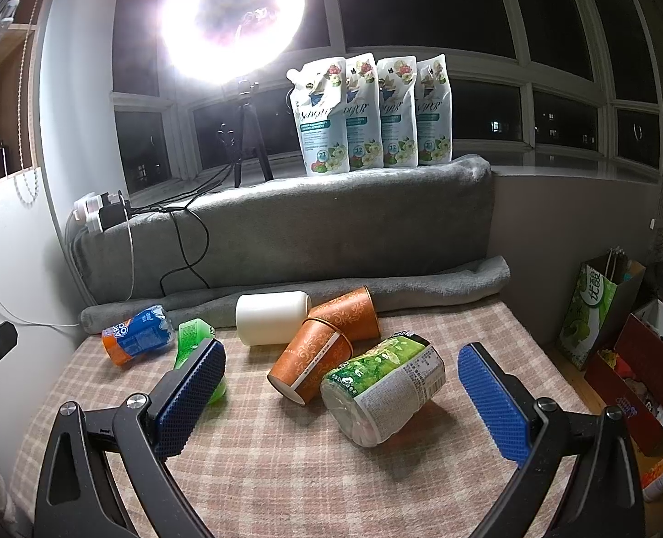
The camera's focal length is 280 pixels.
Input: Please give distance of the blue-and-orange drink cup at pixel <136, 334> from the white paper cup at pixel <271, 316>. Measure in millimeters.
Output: 230
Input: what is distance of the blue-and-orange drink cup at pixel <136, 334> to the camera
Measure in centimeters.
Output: 35.4
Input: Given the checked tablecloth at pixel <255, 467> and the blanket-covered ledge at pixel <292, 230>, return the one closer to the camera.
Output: checked tablecloth
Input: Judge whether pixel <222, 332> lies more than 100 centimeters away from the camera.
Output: nope
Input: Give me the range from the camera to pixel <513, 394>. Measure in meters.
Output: 0.069
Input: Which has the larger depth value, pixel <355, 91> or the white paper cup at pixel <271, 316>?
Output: pixel <355, 91>
